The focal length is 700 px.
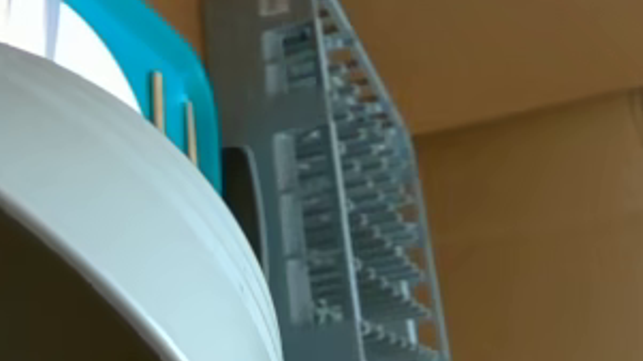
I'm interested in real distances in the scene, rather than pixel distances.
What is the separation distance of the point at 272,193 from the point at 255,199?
0.049 ft

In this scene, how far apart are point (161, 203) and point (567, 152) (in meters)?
1.193

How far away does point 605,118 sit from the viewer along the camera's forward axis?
119.0 cm

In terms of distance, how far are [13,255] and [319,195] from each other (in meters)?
0.430

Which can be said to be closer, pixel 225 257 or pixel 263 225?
pixel 225 257

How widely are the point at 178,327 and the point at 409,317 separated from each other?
884 mm

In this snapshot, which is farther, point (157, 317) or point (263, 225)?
point (263, 225)

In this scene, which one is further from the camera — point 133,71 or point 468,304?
point 468,304

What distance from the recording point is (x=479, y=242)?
1.189 meters

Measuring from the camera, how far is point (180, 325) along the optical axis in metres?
0.065

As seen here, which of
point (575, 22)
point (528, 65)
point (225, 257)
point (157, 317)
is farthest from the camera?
point (528, 65)

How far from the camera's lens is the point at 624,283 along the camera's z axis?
1.108 metres

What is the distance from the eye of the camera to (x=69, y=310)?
11.6 centimetres

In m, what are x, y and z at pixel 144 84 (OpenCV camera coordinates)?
(-0.121, -0.065, 0.468)

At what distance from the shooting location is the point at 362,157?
2.724ft

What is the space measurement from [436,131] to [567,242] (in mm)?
290

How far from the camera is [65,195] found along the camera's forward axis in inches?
2.54

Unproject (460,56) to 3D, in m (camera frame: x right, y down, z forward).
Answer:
(0.192, -0.172, 0.982)

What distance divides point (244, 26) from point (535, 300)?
2.464 ft

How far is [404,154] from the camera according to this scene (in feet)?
3.356

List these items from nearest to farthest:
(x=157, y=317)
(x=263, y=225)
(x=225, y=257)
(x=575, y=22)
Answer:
(x=157, y=317) < (x=225, y=257) < (x=263, y=225) < (x=575, y=22)

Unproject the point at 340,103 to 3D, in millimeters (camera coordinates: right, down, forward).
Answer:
(20, -85, 776)

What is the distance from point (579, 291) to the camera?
1.122m
